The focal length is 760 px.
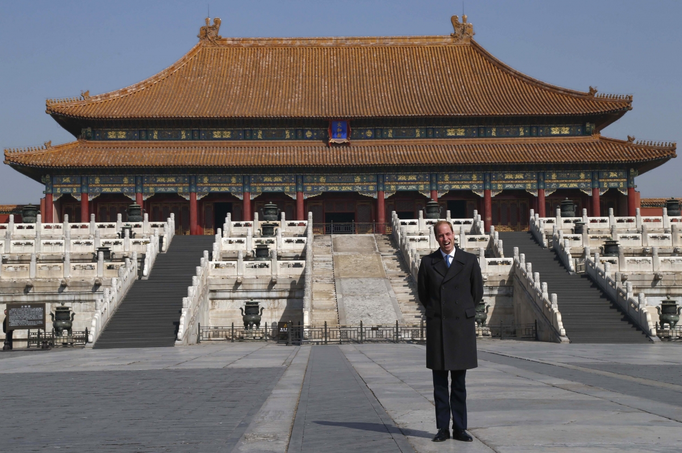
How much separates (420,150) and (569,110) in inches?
392

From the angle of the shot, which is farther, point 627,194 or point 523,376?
point 627,194

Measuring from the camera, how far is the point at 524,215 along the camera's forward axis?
1911 inches

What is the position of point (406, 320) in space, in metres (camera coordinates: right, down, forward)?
(2.12, 3.08, 24.66)

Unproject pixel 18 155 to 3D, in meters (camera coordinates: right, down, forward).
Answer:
(-19.31, -4.25, 45.25)

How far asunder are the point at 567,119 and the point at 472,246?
69.0 feet

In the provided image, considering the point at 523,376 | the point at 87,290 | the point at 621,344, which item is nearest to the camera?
the point at 523,376

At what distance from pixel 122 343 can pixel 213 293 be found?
561 centimetres

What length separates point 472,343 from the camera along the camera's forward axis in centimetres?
659

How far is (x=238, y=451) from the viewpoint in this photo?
5.89m

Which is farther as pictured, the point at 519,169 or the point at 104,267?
the point at 519,169

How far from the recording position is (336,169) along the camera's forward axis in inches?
1844

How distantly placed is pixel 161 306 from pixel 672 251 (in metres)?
20.4

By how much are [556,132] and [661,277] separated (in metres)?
24.3

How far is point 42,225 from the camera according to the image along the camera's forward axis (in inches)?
1410

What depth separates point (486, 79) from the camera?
5241 cm

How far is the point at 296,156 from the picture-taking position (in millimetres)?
47438

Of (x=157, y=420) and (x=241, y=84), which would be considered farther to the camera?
(x=241, y=84)

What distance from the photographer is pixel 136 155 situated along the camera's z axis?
47312 millimetres

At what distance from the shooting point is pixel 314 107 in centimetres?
4969

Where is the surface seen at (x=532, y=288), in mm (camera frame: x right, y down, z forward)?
(6339, 2047, 24984)

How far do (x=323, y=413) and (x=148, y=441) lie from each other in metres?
1.85

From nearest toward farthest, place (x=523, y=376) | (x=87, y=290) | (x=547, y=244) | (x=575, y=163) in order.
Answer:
(x=523, y=376) < (x=87, y=290) < (x=547, y=244) < (x=575, y=163)
